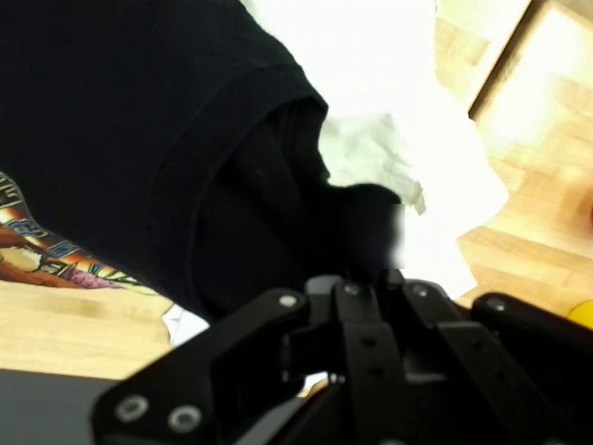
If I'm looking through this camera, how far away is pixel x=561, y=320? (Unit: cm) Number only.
11.8
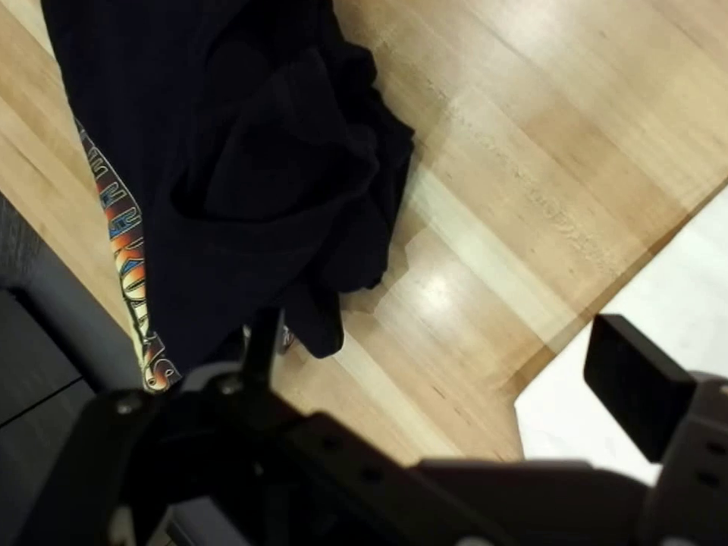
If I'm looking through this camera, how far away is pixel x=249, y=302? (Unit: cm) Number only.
31.2
